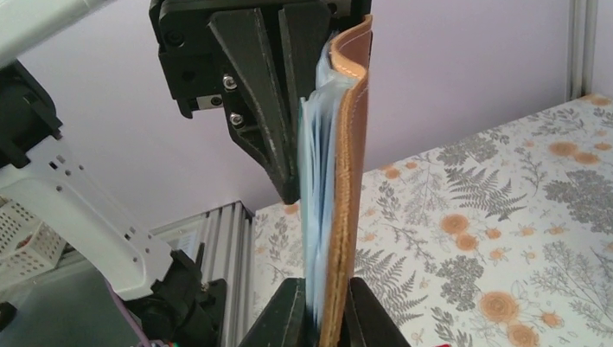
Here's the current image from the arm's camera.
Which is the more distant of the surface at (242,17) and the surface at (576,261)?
The surface at (576,261).

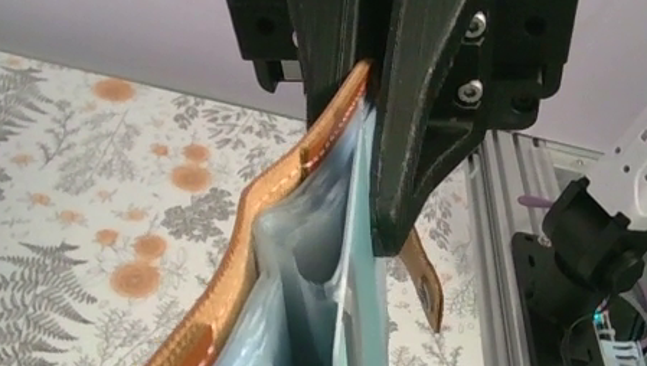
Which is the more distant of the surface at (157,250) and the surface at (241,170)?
The surface at (241,170).

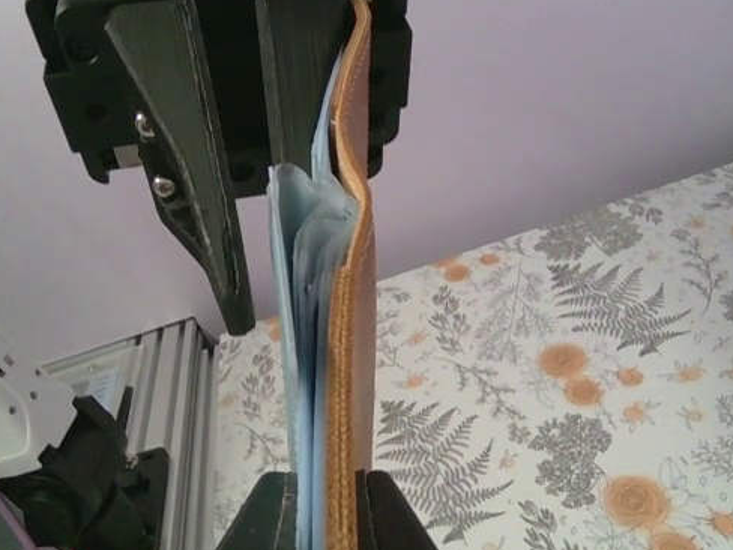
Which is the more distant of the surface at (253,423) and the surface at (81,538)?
The surface at (253,423).

